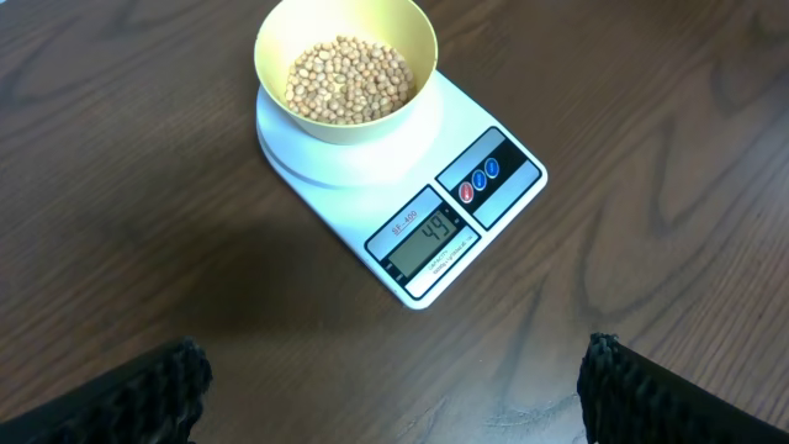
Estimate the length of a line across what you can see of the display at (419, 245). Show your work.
Real span ~ 5.1 cm
Edge pixels: (397, 268), (447, 218)
Span in pixels = sqrt((447 - 397)**2 + (268 - 218)**2) = 71 px
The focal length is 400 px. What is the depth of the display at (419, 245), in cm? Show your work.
Depth = focal length * real span / span in pixels = 400 * 5.1 / 71 = 28.7 cm
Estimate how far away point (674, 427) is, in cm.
6.7
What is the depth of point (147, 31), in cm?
36.5
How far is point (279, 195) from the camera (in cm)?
31.4
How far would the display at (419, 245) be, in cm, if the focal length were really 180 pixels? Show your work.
Depth = focal length * real span / span in pixels = 180 * 5.1 / 71 = 12.9 cm
